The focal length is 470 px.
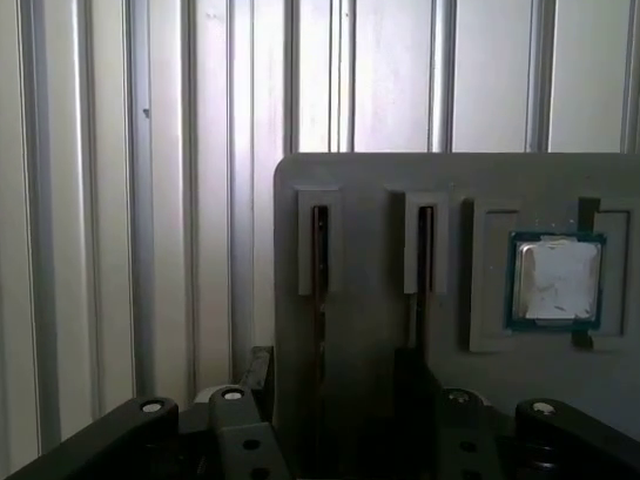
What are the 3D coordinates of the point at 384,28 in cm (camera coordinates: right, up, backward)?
(2.5, 8.2, -17.9)

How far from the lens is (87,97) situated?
17.6 cm

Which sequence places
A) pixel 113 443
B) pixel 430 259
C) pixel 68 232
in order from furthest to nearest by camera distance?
pixel 68 232 → pixel 430 259 → pixel 113 443

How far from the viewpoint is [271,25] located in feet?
0.58

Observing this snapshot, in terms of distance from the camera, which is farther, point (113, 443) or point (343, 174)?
point (343, 174)

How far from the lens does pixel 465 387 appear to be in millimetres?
187

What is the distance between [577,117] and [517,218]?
0.05m

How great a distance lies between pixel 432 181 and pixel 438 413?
9.8cm

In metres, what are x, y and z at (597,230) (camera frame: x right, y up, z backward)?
(0.103, 0.004, -0.176)

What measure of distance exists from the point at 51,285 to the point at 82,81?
8.2 cm

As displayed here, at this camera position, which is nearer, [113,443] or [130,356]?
[113,443]

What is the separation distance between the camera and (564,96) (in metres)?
0.19

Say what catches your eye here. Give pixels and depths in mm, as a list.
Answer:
- grey holder [371, 182]: 176 mm

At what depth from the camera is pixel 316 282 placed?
157mm

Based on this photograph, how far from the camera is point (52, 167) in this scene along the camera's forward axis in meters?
0.18

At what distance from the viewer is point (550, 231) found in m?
0.18

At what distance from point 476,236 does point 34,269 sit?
0.566 ft

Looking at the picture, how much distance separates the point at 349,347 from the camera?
0.18 metres
